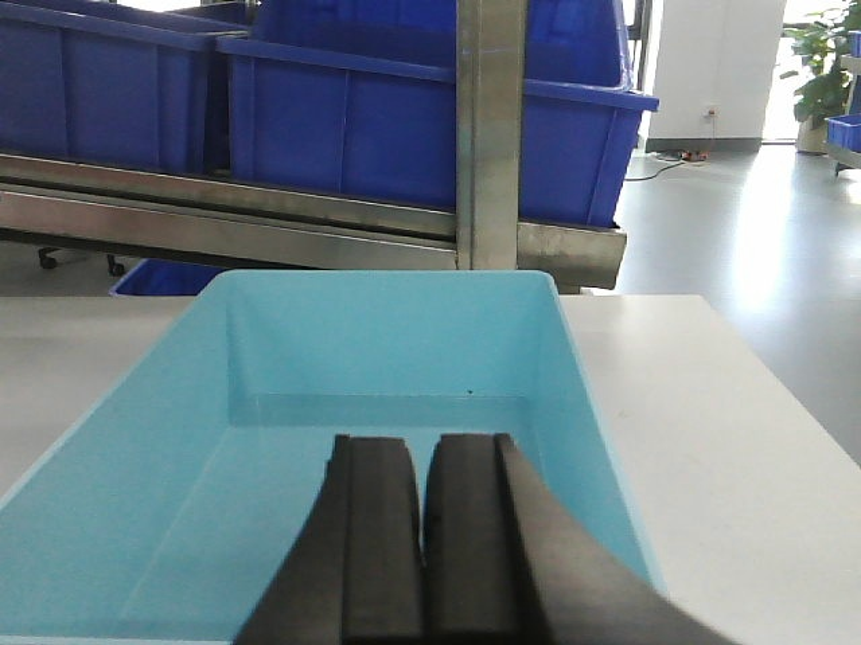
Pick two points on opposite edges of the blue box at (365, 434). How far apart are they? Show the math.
True size ≈ 25.2 cm
Endpoints: (11, 492), (588, 399)
Size in pixels = sqrt((588 - 11)^2 + (492 - 399)^2) = 584 px
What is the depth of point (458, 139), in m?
0.637
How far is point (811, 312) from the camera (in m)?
2.417
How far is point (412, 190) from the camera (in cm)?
71.9
